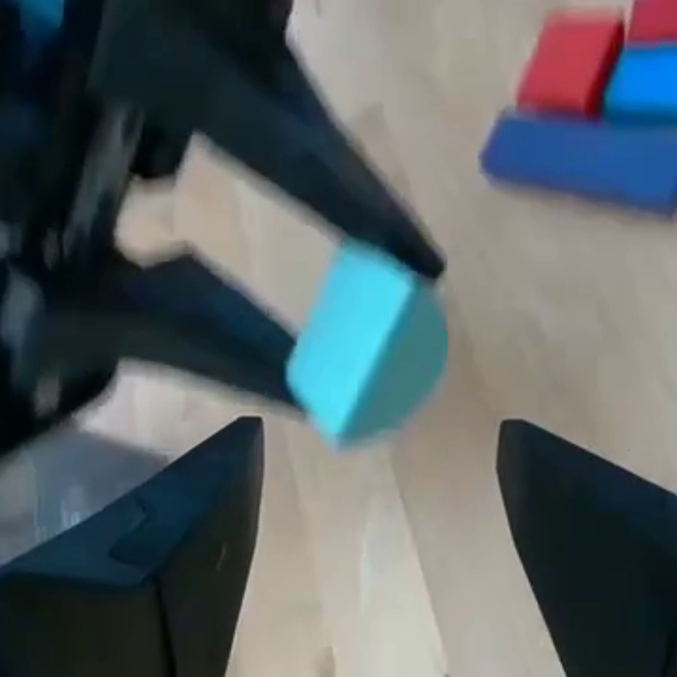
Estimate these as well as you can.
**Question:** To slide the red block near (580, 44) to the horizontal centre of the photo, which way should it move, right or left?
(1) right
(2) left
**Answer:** (2)

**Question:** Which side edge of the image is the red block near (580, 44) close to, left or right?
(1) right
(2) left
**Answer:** (1)

